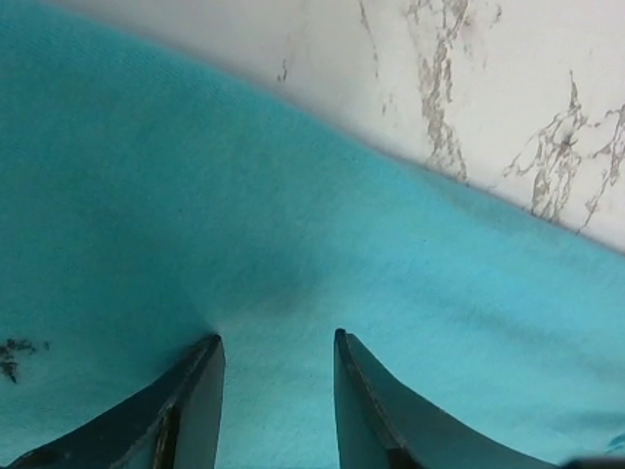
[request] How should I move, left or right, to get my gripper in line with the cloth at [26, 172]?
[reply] left
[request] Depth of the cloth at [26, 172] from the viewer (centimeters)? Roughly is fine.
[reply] about 11 cm
